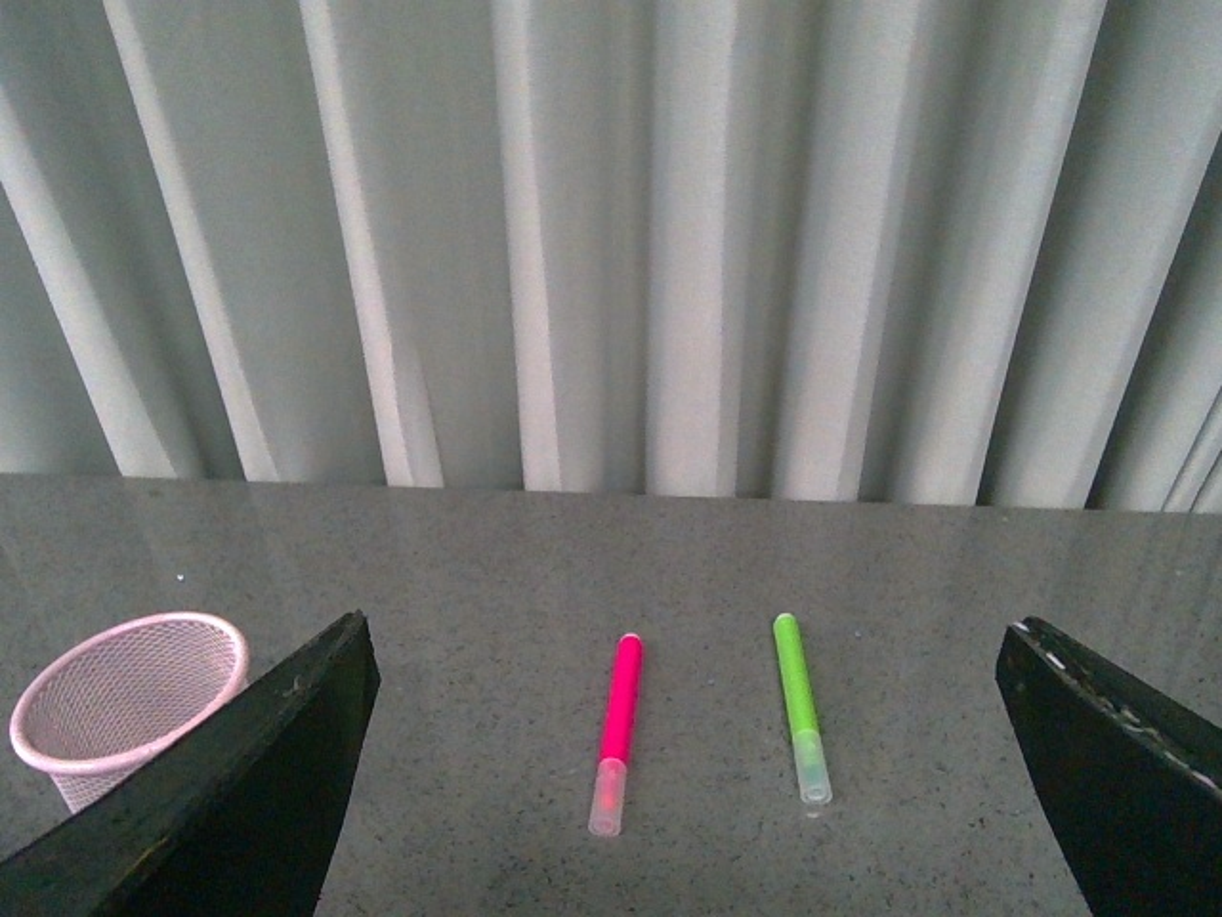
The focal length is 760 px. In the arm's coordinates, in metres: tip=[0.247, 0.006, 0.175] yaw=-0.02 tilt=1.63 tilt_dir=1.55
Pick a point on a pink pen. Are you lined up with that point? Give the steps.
Pink pen: at (615, 730)
Going straight down, the gripper lands: below the picture
Error right in the picture: about -0.014 m
Error up in the picture: about 0.226 m
Picture right, in the arm's axes = (cos(yaw), sin(yaw)) = (cos(-0.02), sin(-0.02)) = (1.000, -0.020)
Picture up, in the arm's axes = (-sin(yaw), cos(yaw)) = (0.020, 1.000)
Move = error right * picture right + error up * picture up = -0.014 * (1.000, -0.020) + 0.226 * (0.020, 1.000) = (-0.009, 0.226) m
Target = tip + move = (0.247, 0.006) + (-0.009, 0.226) = (0.238, 0.232) m
Length of the move = sqrt((-0.009)^2 + 0.226^2) = 0.226 m
Lined up (within 0.02 m)? 0.226 >= 0.02, so no
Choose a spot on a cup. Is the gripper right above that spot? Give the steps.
Cup: at (126, 705)
Going straight down, the gripper lands: below the picture
Error right in the picture: about -0.243 m
Error up in the picture: about 0.187 m
Picture right, in the arm's axes = (cos(yaw), sin(yaw)) = (cos(-0.02), sin(-0.02)) = (1.000, -0.020)
Picture up, in the arm's axes = (-sin(yaw), cos(yaw)) = (0.020, 1.000)
Move = error right * picture right + error up * picture up = -0.243 * (1.000, -0.020) + 0.187 * (0.020, 1.000) = (-0.239, 0.192) m
Target = tip + move = (0.247, 0.006) + (-0.239, 0.192) = (0.008, 0.198) m
Length of the move = sqrt((-0.239)^2 + 0.192^2) = 0.307 m
Lined up (within 0.02 m)? 0.307 >= 0.02, so no
